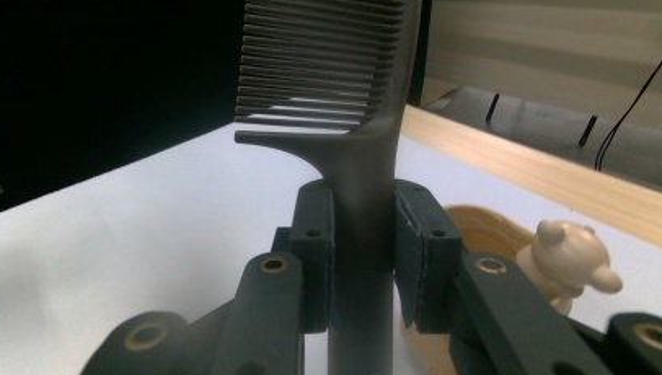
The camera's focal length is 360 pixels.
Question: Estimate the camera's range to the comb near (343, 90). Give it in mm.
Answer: The camera is 88 mm from the comb near (343, 90).

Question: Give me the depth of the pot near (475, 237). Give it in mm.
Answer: Its depth is about 205 mm.

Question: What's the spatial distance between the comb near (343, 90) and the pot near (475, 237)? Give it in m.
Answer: It comes to 0.151 m.

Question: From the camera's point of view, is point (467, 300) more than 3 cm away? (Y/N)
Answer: Y

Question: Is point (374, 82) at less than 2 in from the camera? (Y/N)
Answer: N

